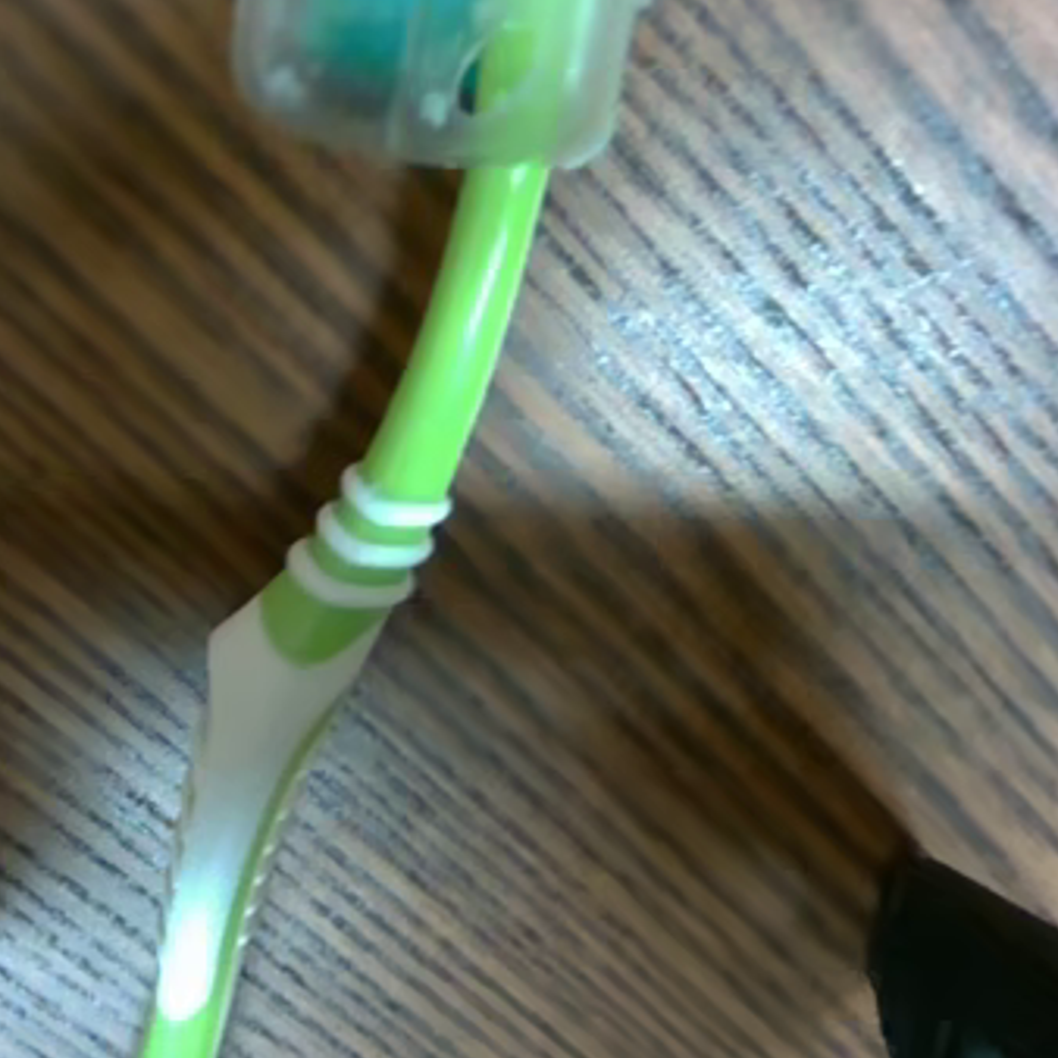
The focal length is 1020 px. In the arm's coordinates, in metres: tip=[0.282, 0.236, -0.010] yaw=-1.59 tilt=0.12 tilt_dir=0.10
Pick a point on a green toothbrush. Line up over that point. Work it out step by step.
Green toothbrush: pixel (424, 64)
Going straight down, the gripper lands at: (398, 888)
Gap right in the image ≈ 0.002 m
Gap up in the image ≈ 0.070 m
Image right, in the arm's axes = (cos(yaw), sin(yaw)) = (cos(-1.59), sin(-1.59)) = (-0.019, -1.000)
Image up, in the arm's axes = (-sin(yaw), cos(yaw)) = (1.000, -0.019)
Move = gap right * image right + gap up * image up = 0.002 * (-0.019, -1.000) + 0.070 * (1.000, -0.019) = (0.070, -0.003) m
New position = tip + move = (0.282, 0.236) + (0.070, -0.003) = (0.352, 0.233) m
Length of the move = sqrt(0.070^2 + (-0.003)^2) = 0.070 m
Already lined up (within 0.02 m)? 0.070 >= 0.02, so no
